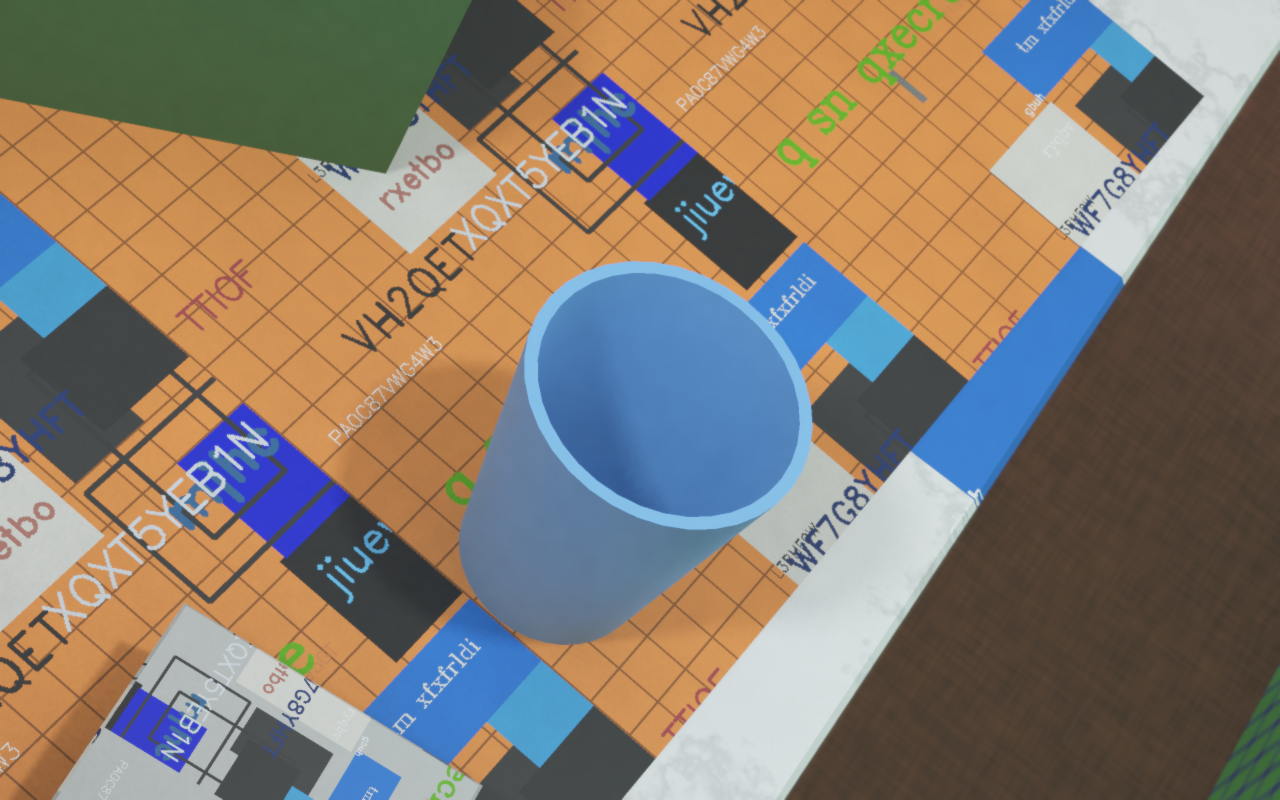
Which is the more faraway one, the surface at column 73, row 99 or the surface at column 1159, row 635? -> It's the surface at column 1159, row 635.
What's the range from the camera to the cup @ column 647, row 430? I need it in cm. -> It's 66.0 cm away.
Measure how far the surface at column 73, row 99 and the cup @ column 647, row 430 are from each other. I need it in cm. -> roughly 16.3 cm
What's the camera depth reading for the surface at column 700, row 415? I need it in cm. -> 64.7 cm from the camera.
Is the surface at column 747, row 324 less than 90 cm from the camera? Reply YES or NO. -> YES.
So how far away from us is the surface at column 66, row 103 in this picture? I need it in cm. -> 68.2 cm from the camera.
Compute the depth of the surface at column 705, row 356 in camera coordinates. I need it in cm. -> Depth: 63.8 cm.
